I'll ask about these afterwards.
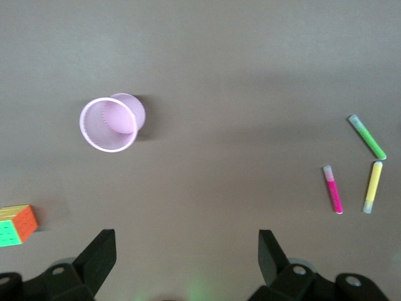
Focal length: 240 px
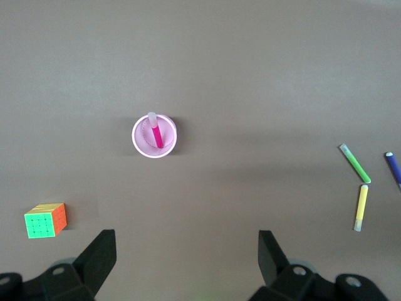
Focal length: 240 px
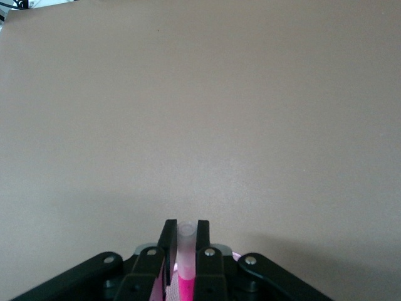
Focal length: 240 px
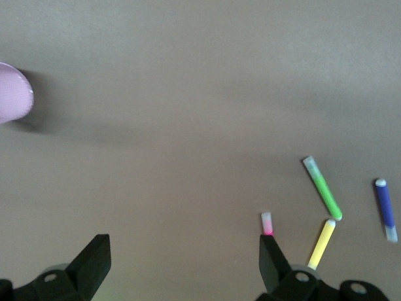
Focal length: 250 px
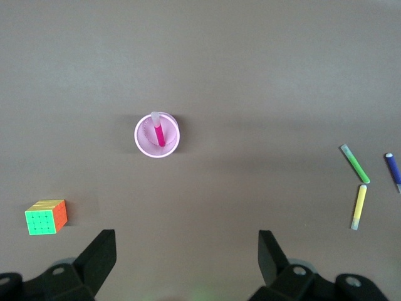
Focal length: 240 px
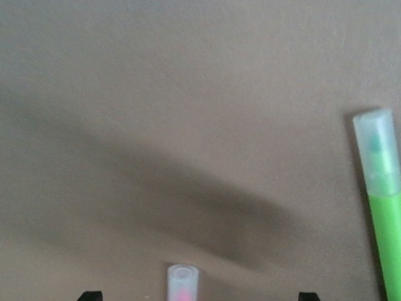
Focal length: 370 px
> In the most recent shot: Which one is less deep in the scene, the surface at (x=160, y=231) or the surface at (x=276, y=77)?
The surface at (x=276, y=77), by the look of it.
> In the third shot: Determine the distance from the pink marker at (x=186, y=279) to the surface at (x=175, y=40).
I get 33.6cm.
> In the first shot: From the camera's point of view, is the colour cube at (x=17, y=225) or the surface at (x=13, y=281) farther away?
The colour cube at (x=17, y=225), I'd say.
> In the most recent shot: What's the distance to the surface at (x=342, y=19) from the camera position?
Close to 15.0cm.
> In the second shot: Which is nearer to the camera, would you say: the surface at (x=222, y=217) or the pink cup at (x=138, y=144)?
The pink cup at (x=138, y=144) is nearer the lens.
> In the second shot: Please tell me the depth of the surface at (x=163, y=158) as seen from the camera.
The depth is 59.9cm.
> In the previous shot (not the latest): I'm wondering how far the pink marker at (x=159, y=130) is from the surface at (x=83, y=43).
~25.7cm
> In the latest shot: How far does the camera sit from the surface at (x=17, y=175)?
Depth: 19.8cm.
